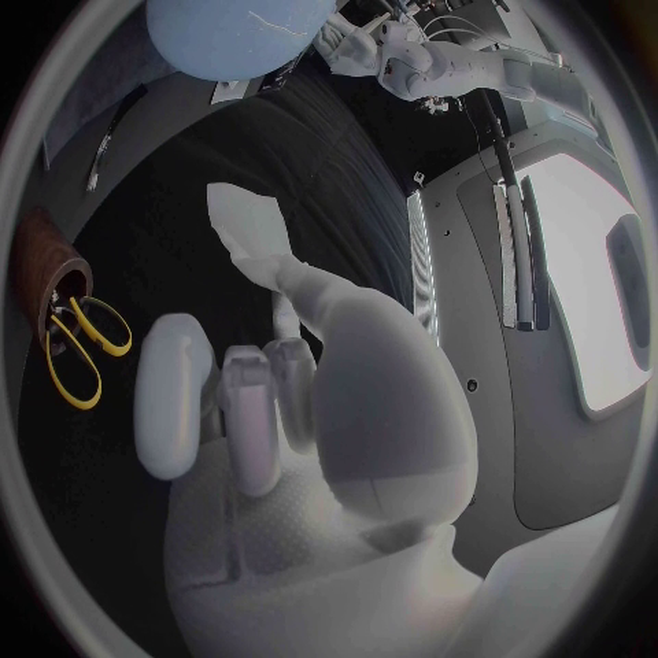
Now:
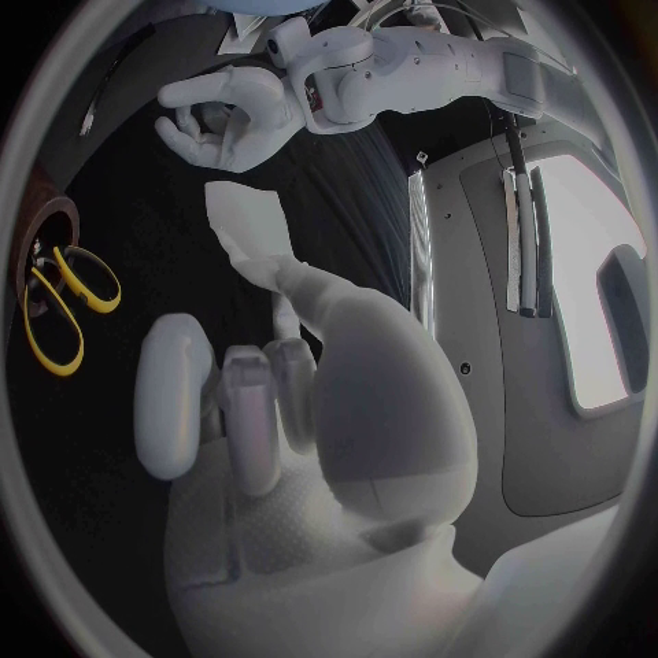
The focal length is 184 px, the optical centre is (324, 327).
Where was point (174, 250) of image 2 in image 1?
[180, 288]
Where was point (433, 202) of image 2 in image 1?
[432, 220]
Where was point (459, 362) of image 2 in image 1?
[466, 379]
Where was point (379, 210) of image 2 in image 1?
[378, 235]
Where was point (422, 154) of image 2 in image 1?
[419, 174]
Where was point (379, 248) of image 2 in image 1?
[379, 273]
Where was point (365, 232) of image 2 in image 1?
[365, 258]
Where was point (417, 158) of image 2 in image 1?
[414, 178]
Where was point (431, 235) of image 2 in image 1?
[431, 254]
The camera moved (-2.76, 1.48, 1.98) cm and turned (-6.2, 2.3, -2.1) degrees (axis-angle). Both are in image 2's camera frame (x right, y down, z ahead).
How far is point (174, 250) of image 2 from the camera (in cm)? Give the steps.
In image 1: (180, 288)
Lens distortion: too large to triangulate
Depth by eye ≈ 38.8 cm
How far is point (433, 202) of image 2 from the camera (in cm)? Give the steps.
In image 1: (432, 220)
Lens distortion: too large to triangulate
Depth by eye ≈ 183.8 cm
